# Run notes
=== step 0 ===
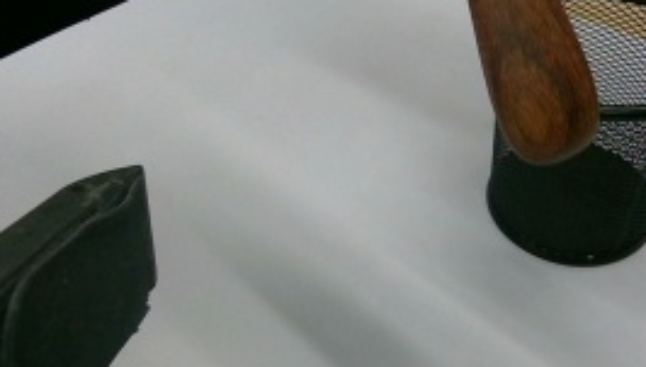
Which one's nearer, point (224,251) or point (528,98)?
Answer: point (528,98)
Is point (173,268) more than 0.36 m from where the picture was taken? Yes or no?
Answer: no
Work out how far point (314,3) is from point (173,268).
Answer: 0.278 m
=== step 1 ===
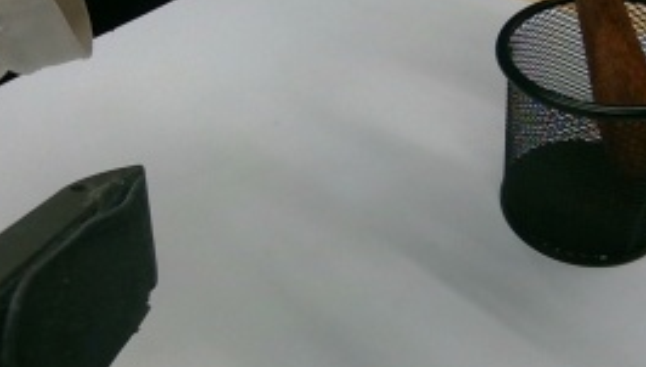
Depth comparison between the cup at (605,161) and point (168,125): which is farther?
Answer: point (168,125)
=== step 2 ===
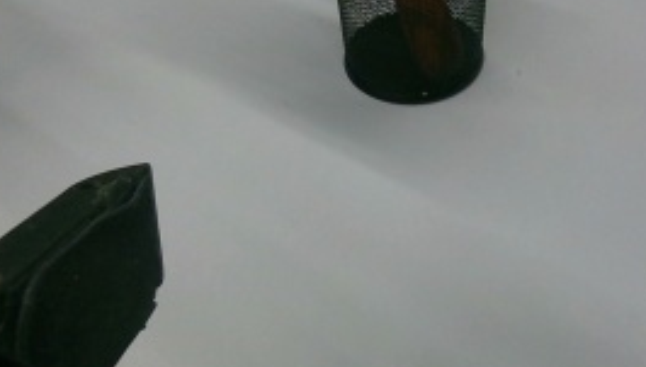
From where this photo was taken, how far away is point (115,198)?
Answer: 0.075 m
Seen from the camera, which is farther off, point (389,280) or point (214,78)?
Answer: point (214,78)
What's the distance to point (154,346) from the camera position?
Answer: 0.222 m
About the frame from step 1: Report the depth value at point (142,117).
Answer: 0.405 m
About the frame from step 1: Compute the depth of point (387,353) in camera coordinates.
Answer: 0.237 m
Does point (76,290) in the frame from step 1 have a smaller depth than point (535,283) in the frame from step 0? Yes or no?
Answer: yes
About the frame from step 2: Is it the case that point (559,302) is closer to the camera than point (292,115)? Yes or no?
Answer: yes
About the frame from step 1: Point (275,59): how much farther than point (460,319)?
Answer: 0.186 m
